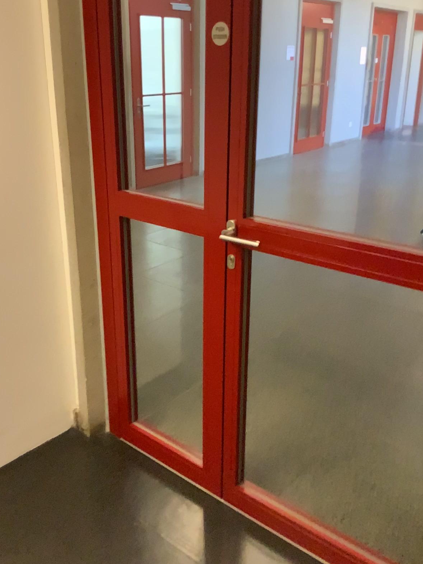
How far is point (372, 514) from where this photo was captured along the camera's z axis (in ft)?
6.91

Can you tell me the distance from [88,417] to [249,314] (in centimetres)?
151

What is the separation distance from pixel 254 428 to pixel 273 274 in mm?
1915

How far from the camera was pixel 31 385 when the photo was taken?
2.30 meters

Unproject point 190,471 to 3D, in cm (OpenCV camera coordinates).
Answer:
(-8, 72, 219)

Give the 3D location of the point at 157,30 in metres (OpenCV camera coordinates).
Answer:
(-0.22, -1.06, 2.35)

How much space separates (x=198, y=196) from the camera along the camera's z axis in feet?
5.93

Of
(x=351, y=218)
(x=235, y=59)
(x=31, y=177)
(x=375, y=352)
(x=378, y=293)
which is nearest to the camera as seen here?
(x=235, y=59)

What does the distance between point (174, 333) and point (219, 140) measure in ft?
5.57

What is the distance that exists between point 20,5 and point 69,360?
1358 mm

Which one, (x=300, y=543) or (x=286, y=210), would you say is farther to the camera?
(x=286, y=210)

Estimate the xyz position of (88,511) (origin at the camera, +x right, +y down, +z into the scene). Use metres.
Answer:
(-0.44, 0.82, 2.05)

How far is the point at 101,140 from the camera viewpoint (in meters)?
1.98

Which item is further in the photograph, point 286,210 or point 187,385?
point 286,210

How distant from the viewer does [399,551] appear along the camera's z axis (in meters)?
1.95

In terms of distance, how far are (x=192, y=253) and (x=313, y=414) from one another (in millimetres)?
977

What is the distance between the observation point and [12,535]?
6.38 ft

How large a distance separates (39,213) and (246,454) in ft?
4.22

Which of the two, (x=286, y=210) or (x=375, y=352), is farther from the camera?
(x=286, y=210)

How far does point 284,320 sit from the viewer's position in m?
3.63

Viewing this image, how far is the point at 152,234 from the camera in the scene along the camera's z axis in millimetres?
2687

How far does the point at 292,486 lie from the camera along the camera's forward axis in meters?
2.22

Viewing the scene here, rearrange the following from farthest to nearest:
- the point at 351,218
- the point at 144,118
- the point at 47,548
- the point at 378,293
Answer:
the point at 351,218 > the point at 378,293 > the point at 144,118 > the point at 47,548
